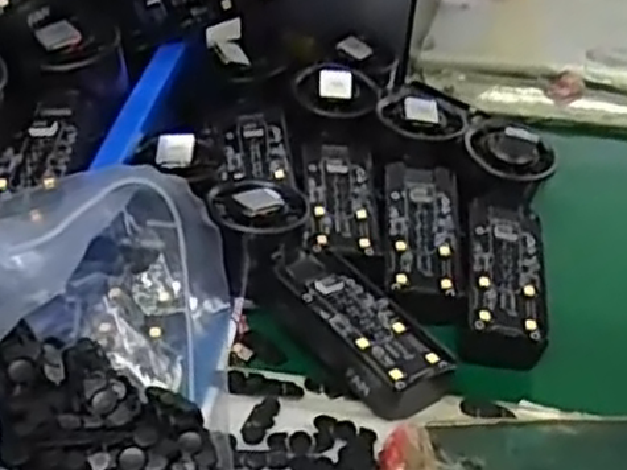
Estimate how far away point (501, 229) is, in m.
0.497
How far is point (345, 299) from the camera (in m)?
0.461
